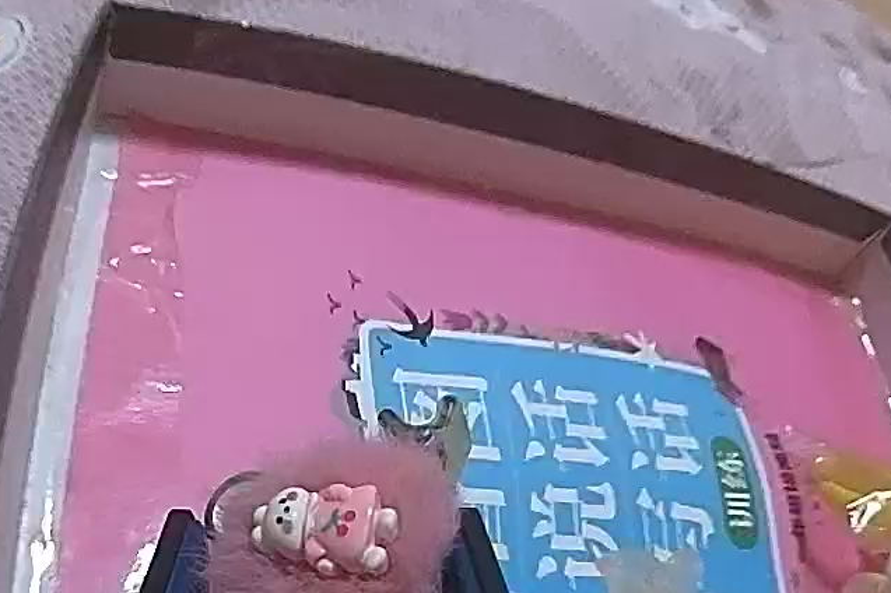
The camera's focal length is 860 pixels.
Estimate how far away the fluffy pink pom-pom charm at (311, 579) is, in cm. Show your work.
Actual span ~ 2.8 cm
Edges: (210, 573), (436, 587)
Span in pixels = sqrt((436 - 210)**2 + (587 - 573)**2) = 226 px
Depth = focal length * actual span / span in pixels = 860 * 2.8 / 226 = 10.7 cm
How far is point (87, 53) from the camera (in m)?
0.200
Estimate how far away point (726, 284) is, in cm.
28.2
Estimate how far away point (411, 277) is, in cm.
23.7
